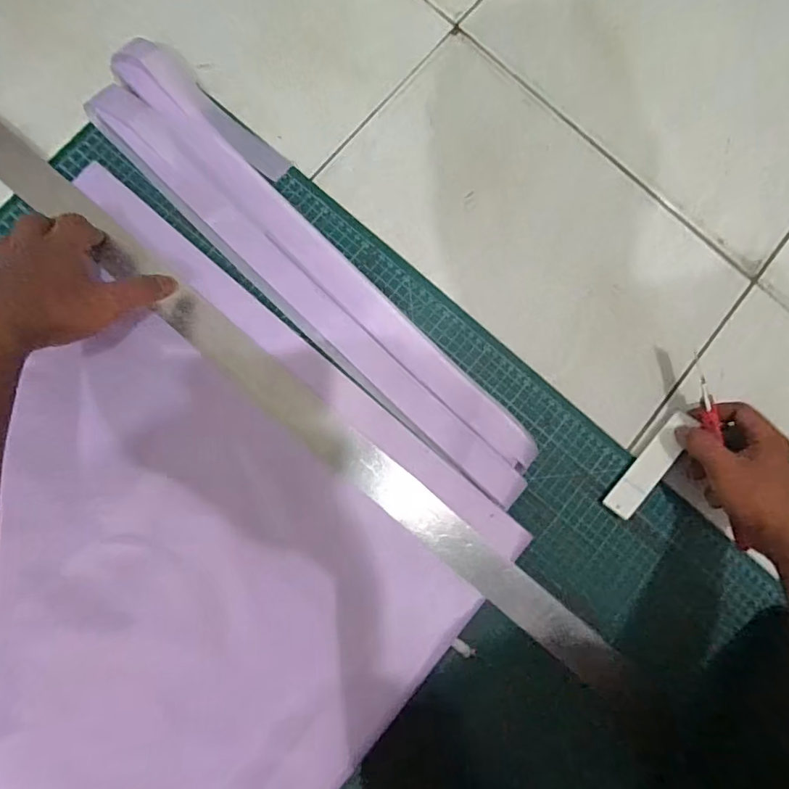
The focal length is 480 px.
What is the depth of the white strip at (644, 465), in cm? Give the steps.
Opposite edges: (691, 416), (613, 513)
Real size ≈ 11.5 cm
Size in the image = √((691 - 613)² + (513 - 416)²) = 124 px
Distance from the camera = focal length · real size / size in the image = 480 · 11.5 / 124 = 44.5 cm
